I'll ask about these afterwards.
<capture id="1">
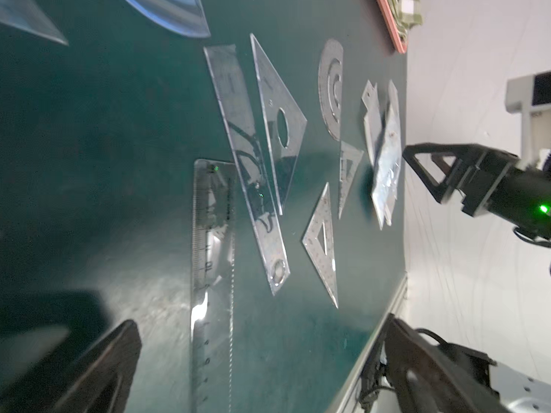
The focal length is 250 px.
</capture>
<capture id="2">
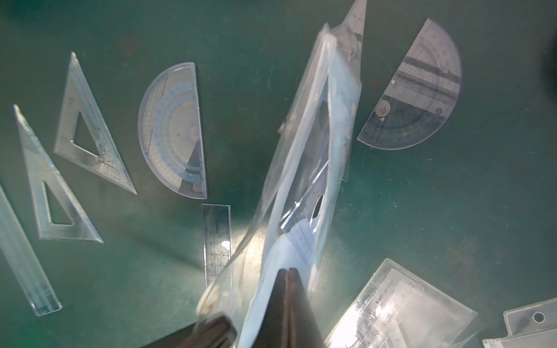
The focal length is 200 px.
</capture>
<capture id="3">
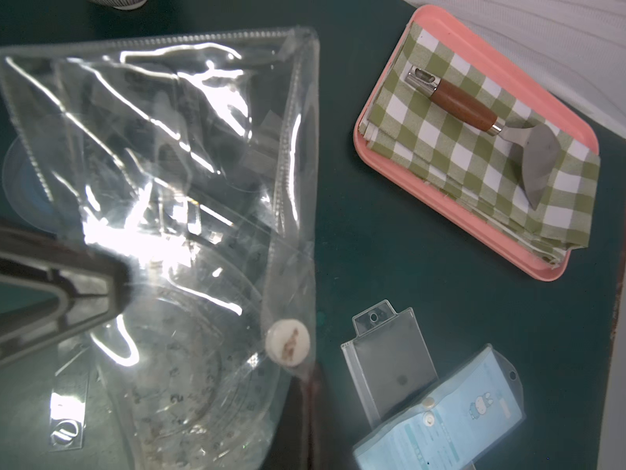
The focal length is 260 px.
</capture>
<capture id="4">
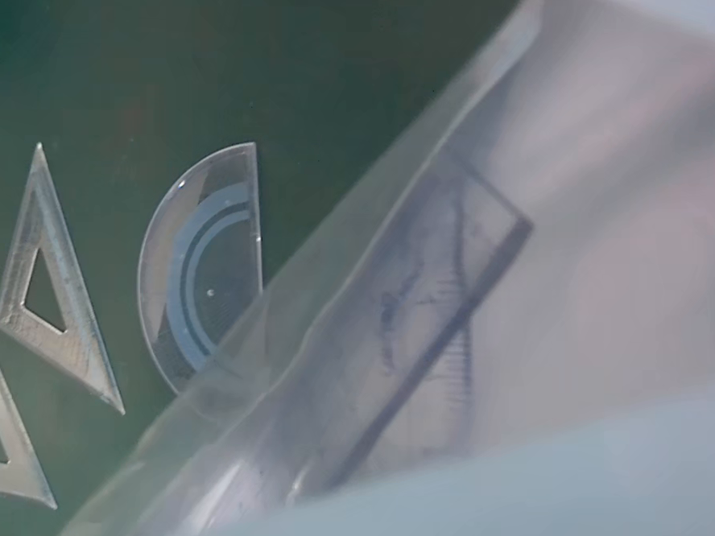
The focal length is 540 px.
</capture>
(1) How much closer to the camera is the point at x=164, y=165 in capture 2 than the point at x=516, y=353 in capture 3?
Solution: 0.155 m
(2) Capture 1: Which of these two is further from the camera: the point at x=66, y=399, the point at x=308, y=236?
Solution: the point at x=308, y=236
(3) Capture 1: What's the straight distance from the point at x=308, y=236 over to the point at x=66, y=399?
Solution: 0.189 m
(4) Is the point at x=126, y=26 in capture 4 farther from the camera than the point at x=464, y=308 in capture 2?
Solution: yes
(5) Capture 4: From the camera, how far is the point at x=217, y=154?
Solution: 0.208 m
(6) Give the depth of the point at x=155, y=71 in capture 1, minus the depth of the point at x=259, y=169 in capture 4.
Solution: -0.100 m
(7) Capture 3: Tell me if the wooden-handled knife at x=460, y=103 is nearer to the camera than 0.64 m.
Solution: yes
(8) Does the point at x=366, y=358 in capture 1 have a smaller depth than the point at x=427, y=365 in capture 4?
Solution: no
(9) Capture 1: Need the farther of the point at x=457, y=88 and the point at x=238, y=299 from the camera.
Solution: the point at x=457, y=88
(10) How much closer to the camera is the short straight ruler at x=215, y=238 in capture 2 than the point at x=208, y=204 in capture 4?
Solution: 0.031 m
